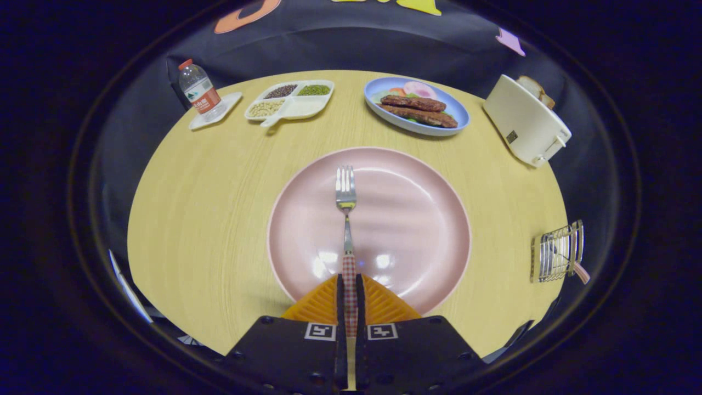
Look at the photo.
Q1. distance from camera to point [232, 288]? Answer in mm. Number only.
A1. 144

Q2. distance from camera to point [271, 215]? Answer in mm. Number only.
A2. 157

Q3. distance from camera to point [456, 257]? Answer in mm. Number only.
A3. 160

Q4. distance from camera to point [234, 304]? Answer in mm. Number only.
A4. 134

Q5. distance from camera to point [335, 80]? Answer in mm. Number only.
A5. 332

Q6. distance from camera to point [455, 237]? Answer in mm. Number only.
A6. 173

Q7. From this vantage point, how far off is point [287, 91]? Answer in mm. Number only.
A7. 274

